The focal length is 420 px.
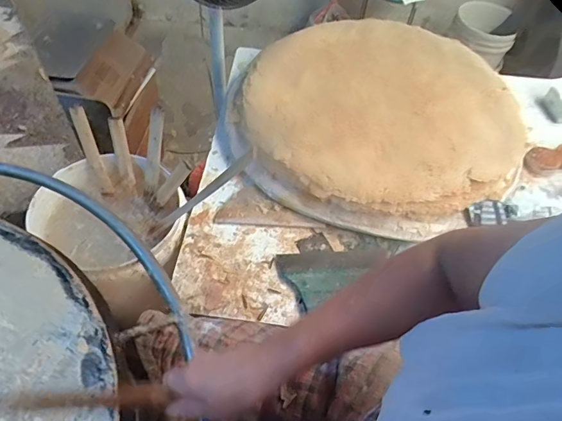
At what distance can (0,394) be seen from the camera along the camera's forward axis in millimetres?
436

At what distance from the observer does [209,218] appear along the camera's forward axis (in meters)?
0.828

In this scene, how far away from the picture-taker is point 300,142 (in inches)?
33.70

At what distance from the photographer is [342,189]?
0.788 m

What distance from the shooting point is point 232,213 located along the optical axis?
0.834m

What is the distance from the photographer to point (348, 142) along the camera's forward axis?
34.65 inches

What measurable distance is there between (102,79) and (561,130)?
4.185ft

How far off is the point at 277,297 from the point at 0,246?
1.371 feet

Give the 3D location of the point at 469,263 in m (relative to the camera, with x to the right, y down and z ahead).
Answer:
(0.177, 0.050, 0.391)

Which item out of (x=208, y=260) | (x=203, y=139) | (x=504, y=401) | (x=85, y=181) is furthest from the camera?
(x=203, y=139)

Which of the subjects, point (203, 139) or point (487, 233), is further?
point (203, 139)

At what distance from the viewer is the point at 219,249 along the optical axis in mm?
785

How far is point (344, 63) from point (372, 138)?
227 mm

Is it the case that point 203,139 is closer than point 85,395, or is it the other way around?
point 85,395

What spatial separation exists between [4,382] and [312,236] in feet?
1.725

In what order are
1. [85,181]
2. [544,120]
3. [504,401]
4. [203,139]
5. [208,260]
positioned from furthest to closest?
[203,139] → [544,120] → [85,181] → [208,260] → [504,401]

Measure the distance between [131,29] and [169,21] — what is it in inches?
9.03

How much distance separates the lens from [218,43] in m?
1.223

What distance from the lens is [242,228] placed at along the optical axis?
0.815m

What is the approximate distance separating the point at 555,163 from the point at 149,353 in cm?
93.7

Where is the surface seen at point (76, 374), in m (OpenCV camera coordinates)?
(-0.224, 0.179, 0.456)

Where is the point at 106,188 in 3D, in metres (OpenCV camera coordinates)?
(-0.374, -0.047, 0.895)

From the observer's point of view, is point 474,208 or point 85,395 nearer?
point 85,395
